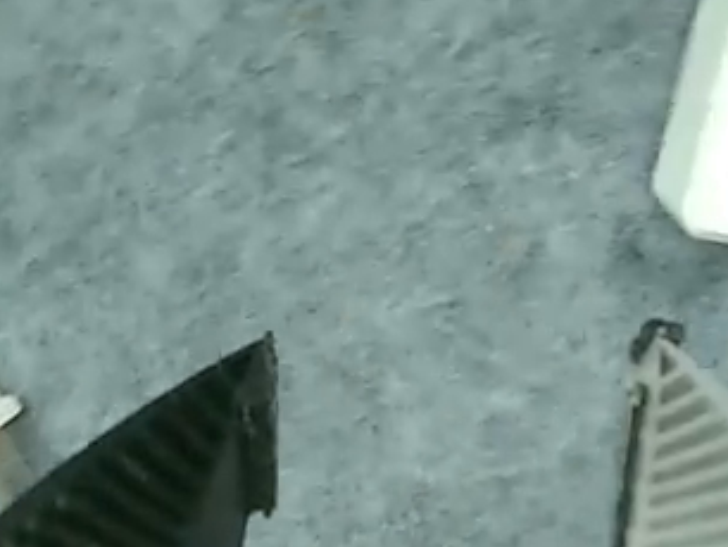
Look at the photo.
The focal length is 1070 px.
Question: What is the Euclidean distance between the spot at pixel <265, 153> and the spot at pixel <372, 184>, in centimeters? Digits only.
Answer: 2.0

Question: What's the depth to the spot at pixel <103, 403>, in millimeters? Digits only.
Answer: 211

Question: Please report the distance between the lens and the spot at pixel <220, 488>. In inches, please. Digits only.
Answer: 4.4

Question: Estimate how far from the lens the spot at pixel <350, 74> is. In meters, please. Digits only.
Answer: 0.184

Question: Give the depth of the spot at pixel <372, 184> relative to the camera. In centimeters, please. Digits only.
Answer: 19.1

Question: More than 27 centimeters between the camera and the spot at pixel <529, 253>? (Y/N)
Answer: N

